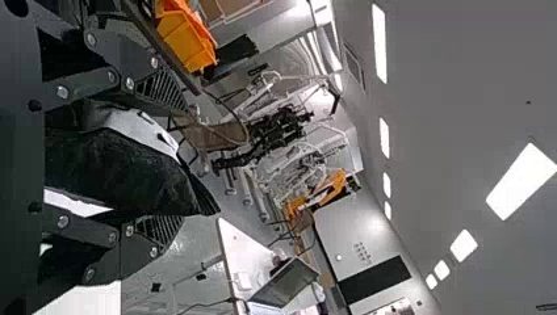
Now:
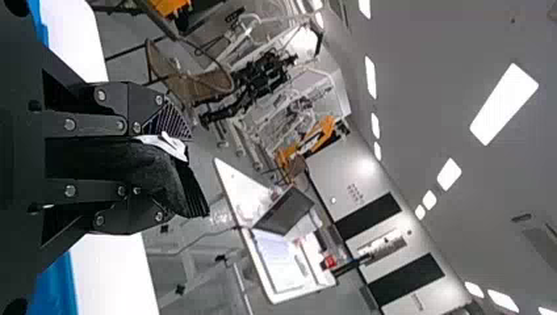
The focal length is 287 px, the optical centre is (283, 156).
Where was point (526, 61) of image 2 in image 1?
[544, 141]
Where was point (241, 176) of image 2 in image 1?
[243, 237]
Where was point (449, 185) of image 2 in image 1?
[464, 257]
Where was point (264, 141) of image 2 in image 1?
[273, 190]
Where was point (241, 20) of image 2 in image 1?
[263, 76]
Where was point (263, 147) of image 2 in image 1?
[271, 197]
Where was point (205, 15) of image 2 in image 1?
[231, 67]
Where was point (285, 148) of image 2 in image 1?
[294, 200]
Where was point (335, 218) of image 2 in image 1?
[339, 277]
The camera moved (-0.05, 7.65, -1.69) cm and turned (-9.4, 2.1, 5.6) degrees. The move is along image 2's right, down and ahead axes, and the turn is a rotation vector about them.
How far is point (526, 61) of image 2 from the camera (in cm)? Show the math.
Same point in image 1: (544, 141)
Lens distortion: small
Corrected for the turn = (544, 141) rotated by (9.4, -2.1, -5.6) degrees = (528, 69)
Shift in y = 69 - 61 = 8 px, too small to triangulate
Depth by eye ≈ 213.5 cm
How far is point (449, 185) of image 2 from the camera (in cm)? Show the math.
Same point in image 1: (464, 257)
Lens distortion: small
Corrected for the turn = (464, 257) rotated by (9.4, -2.1, -5.6) degrees = (449, 189)
Shift in y = 189 - 185 = 4 px, too small to triangulate
Depth by eye ≈ 493.7 cm
